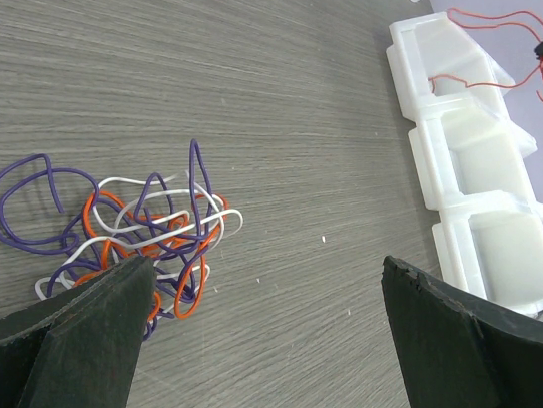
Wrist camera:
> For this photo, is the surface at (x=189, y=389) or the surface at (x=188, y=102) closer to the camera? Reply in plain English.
The surface at (x=189, y=389).
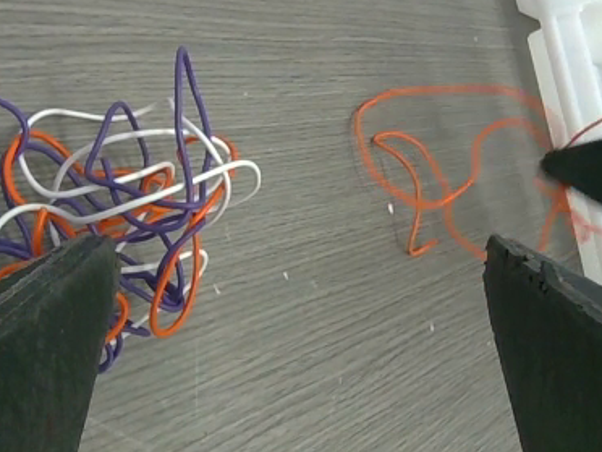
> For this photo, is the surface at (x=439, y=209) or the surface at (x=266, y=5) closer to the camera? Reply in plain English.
The surface at (x=266, y=5).
